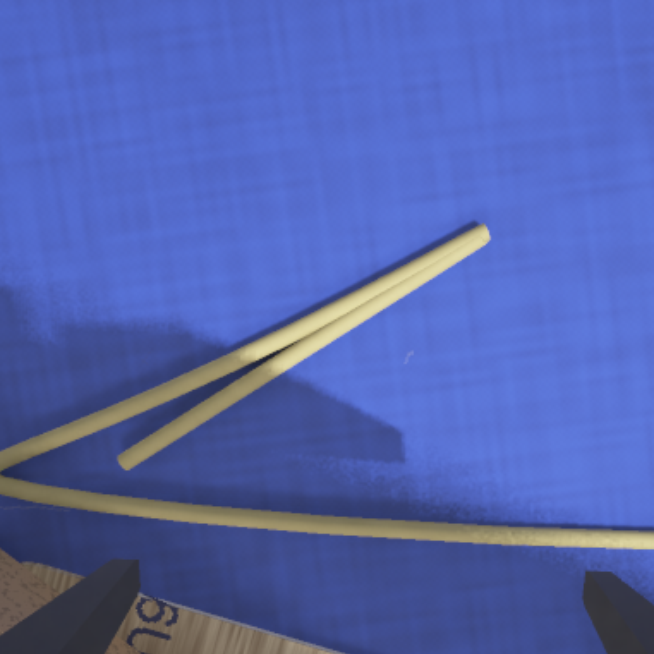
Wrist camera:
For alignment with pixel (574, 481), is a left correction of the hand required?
no

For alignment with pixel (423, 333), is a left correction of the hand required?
no

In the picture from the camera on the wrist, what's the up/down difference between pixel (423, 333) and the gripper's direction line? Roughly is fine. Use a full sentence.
Relative to where the jaws point in the wrist view, pixel (423, 333) is 3 cm up.

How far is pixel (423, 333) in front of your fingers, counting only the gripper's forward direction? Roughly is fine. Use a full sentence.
The approach depth from the fingertips to pixel (423, 333) is about 5 cm.

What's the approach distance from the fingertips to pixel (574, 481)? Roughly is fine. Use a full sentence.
The approach-axis offset between the TCP and pixel (574, 481) is 4 cm.

